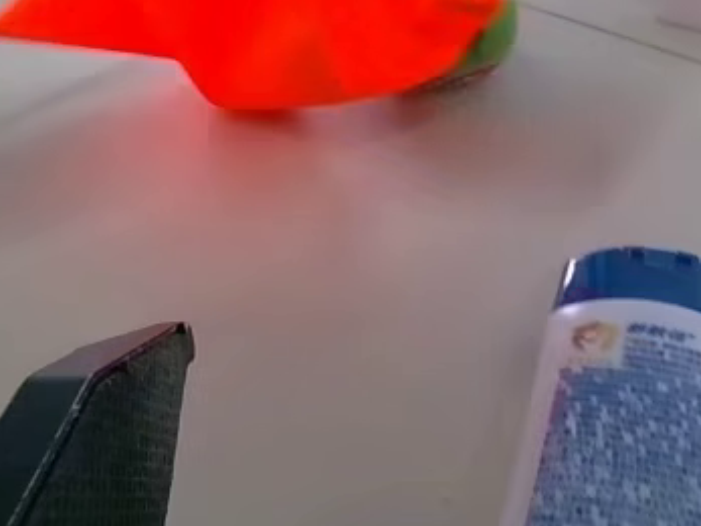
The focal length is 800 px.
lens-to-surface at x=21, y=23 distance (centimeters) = 26.5
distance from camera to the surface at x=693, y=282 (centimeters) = 17.7
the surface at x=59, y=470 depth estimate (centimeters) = 6.5
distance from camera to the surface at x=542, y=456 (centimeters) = 14.4
